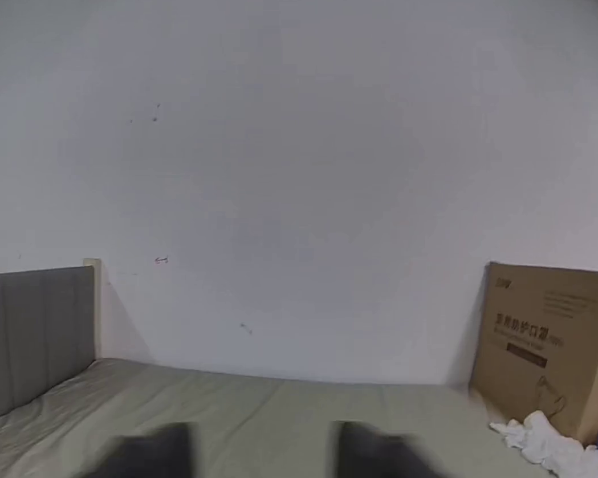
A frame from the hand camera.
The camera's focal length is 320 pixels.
What distance is the point at (326, 263) from the camera at? 113.5 centimeters
need distance the point at (326, 263) to the point at (415, 187) 44.0 centimeters
In this picture, how far from the camera is the point at (249, 102)? 115.2 centimeters
Give me the range from the camera to the point at (367, 221). 115.0 centimeters
At what distance from the camera does the point at (9, 188) appear? 108.1 centimeters
how far the point at (249, 102) from the point at (144, 212) 56.7 centimeters
